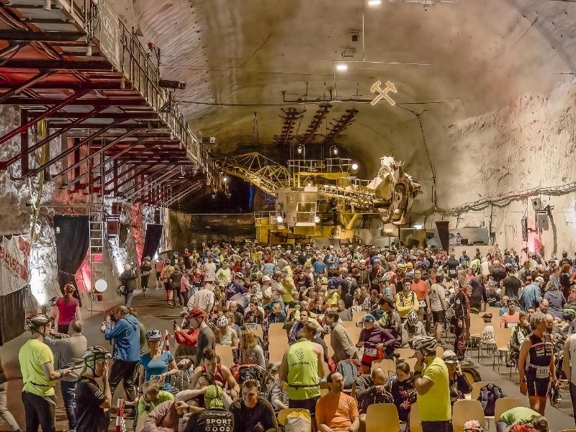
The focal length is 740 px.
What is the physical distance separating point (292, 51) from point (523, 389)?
853 inches

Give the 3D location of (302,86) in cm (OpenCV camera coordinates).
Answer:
(70, -614, 3512)

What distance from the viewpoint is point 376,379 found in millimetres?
8594

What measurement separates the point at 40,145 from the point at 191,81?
13.1 m

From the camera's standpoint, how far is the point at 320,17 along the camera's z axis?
26.0 metres

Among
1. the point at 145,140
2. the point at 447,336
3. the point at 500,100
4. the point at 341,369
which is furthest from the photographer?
the point at 500,100

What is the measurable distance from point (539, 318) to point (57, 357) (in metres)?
6.32

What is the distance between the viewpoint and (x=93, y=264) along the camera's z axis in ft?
75.4

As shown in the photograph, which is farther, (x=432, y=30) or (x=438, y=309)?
(x=432, y=30)

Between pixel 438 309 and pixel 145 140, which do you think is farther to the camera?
pixel 145 140

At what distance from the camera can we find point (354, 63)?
101ft

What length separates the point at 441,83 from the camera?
101 ft

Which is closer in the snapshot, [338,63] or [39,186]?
[39,186]

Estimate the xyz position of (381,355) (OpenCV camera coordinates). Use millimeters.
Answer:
(1337, 1982, 10578)

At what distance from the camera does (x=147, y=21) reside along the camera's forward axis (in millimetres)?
20266

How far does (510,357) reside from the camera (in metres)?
11.9

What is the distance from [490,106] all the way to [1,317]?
20.9 meters

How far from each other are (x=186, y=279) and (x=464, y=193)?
15989mm

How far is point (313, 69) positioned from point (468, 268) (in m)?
13.6

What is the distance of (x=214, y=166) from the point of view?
47938mm

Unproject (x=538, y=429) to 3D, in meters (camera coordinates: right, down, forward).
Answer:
(2.09, 1.78, 6.21)

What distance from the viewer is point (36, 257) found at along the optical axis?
18.2m

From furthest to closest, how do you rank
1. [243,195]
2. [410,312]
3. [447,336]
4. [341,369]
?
1. [243,195]
2. [447,336]
3. [410,312]
4. [341,369]
